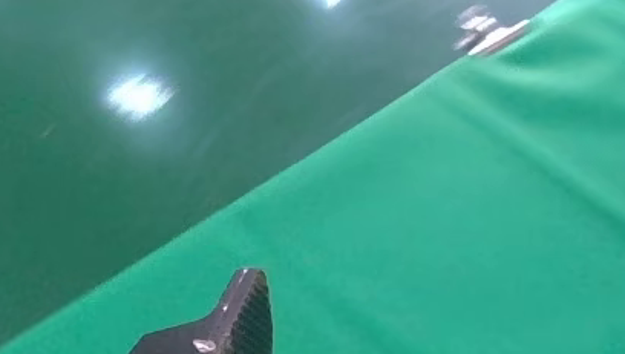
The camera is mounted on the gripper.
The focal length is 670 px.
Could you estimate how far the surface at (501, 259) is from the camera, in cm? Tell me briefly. The depth of the surface at (501, 259) is 54.4 centimeters.
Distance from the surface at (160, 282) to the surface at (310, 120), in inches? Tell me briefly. From the surface at (310, 120) to the surface at (160, 282) it is 8.3 inches.
